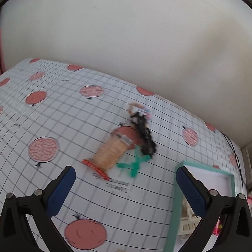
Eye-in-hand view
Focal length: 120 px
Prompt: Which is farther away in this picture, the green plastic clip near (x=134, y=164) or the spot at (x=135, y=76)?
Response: The spot at (x=135, y=76)

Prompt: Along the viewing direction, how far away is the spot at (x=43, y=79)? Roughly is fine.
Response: 32 cm

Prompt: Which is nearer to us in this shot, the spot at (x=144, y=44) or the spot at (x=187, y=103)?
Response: The spot at (x=144, y=44)

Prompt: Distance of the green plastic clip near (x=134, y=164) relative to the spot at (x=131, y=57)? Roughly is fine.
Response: 35 cm

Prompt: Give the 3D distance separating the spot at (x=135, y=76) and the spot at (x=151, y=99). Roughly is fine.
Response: 12 cm

